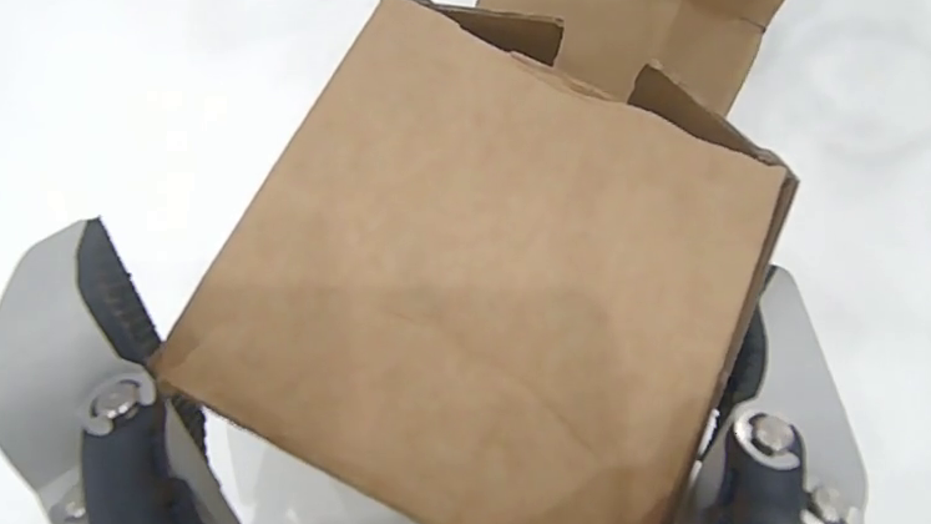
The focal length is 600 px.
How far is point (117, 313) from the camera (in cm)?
9.2
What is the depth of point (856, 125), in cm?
19.8
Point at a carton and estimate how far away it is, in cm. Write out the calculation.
Position in the image: (486, 308)
Edge pixels: (272, 170), (712, 398)
Apparent size = sqrt((712 - 272)^2 + (398 - 170)^2) = 496 px
Real size ≈ 8.0 cm
Depth = focal length * real size / apparent size = 600 * 8.0 / 496 = 9.7 cm
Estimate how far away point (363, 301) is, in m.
0.09
